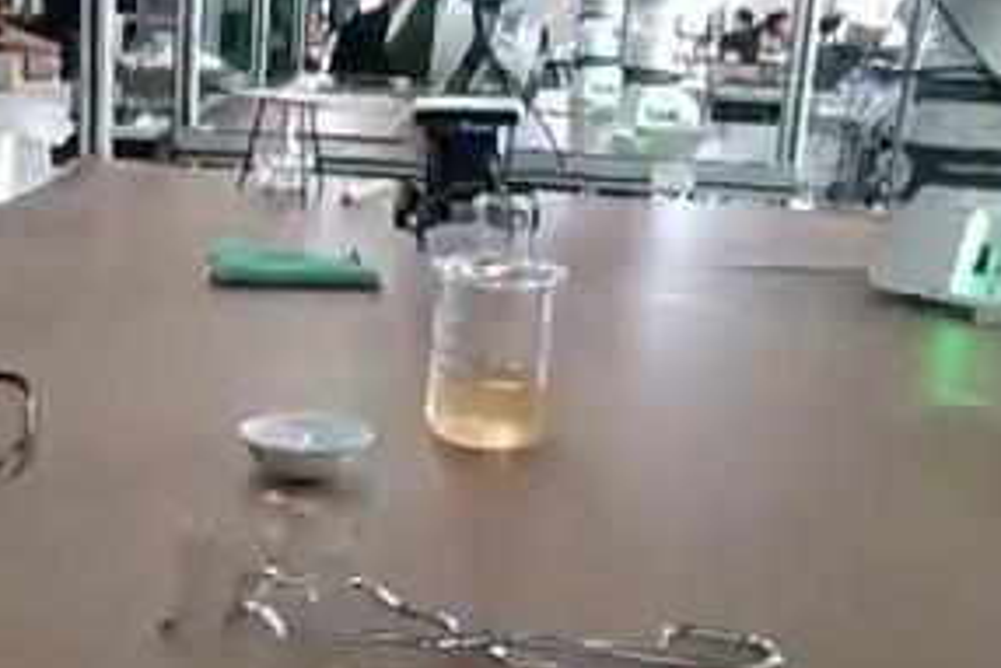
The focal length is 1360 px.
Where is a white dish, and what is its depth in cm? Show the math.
Pixel: (295, 445)
Edges: (250, 447), (362, 447)
Apparent span = 362 - 250 = 112 px
True span: about 5.6 cm
Depth = focal length * true span / apparent span = 1360 * 5.6 / 112 = 68.0 cm
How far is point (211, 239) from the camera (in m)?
1.390
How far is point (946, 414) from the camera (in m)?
0.889
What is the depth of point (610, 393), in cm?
90.2
